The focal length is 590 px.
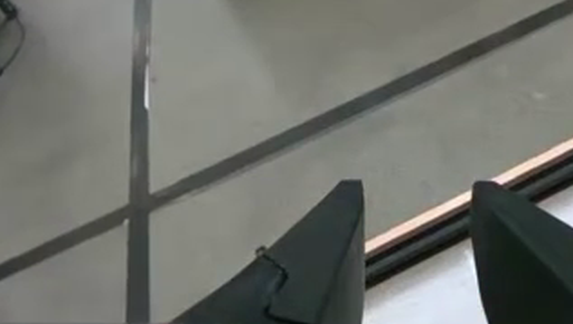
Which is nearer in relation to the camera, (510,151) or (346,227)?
(346,227)

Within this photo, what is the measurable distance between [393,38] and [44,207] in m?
1.349

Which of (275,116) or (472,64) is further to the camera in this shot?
(275,116)

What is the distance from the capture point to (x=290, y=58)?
7.131 ft

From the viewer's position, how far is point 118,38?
275.9 cm

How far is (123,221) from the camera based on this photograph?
1964mm

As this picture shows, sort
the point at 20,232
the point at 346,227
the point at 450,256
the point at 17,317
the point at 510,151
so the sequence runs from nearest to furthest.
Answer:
the point at 346,227, the point at 450,256, the point at 510,151, the point at 17,317, the point at 20,232

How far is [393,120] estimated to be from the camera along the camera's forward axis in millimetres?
1773

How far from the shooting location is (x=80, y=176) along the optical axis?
221.3 cm

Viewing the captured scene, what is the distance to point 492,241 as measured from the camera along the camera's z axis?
0.089 metres

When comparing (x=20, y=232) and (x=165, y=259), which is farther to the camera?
(x=20, y=232)

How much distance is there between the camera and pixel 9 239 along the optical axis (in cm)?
214.2

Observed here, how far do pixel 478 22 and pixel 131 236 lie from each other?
4.324 ft

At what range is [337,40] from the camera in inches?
83.84

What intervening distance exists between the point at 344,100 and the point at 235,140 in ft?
1.269

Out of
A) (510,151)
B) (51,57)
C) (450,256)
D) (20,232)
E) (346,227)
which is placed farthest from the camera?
(51,57)

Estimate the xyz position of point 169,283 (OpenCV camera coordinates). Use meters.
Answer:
(-0.317, 0.332, 1.727)

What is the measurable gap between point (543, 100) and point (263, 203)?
0.867 m

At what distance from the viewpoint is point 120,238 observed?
192.2 centimetres

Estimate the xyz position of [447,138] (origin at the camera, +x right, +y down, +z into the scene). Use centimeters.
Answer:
(46.3, -6.7, 164.0)

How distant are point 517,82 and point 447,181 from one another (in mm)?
408

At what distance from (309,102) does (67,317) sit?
955 millimetres

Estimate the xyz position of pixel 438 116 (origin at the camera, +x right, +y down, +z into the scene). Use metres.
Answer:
(0.455, -0.134, 1.705)
